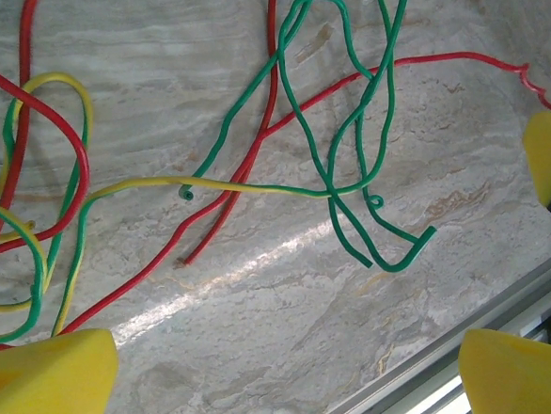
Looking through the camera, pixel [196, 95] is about 0.16 m away.
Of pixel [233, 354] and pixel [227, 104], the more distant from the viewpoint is pixel [233, 354].
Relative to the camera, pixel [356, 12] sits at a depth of 0.18 m.
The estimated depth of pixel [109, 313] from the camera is 0.16 m.
